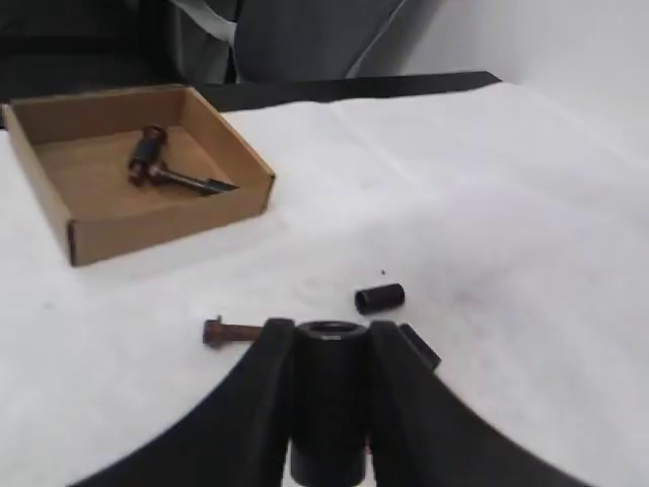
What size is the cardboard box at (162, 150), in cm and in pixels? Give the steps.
True span ≈ 15.7 cm
Edges: (33, 187), (233, 130)
Span in pixels = sqrt((233 - 33)^2 + (187 - 130)^2) = 208 px
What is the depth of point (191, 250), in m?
0.372
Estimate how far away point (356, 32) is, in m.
0.888
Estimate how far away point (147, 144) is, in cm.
43.0
